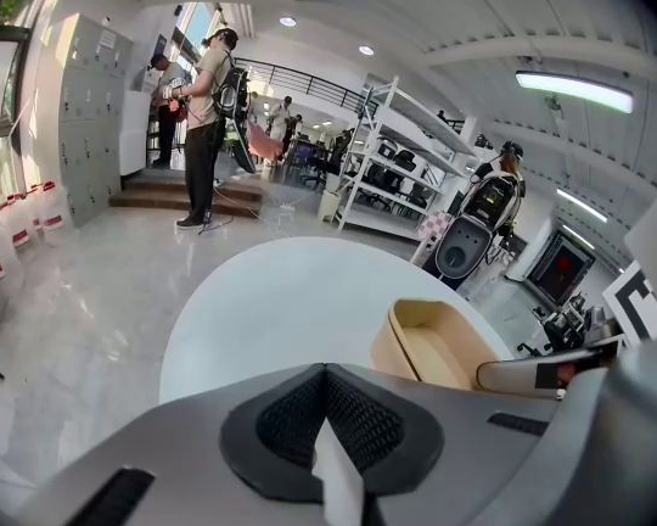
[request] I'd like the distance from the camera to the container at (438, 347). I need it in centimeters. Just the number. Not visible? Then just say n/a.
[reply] 18.8
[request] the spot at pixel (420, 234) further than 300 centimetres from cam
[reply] No
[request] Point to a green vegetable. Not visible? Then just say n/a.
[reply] n/a
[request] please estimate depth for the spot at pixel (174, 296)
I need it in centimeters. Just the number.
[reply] 82.8
